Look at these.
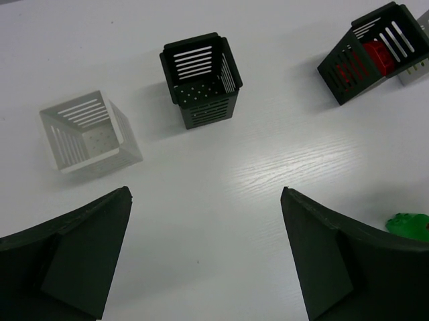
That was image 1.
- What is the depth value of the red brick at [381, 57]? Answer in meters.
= 0.376
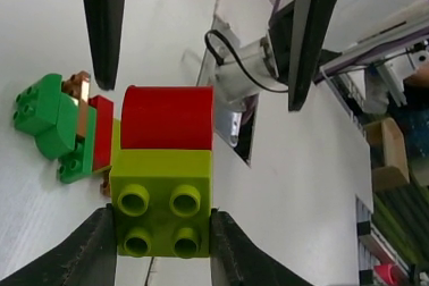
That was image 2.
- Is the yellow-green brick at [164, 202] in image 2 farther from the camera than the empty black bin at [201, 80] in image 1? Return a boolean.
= False
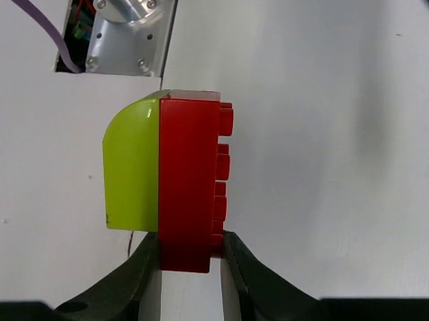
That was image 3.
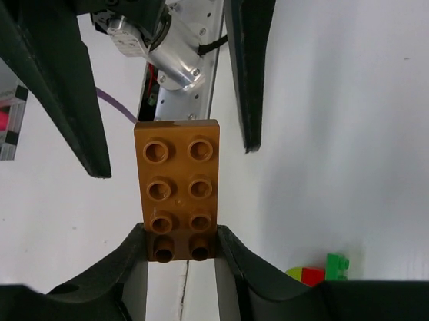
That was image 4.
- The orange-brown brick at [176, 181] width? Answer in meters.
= 0.031
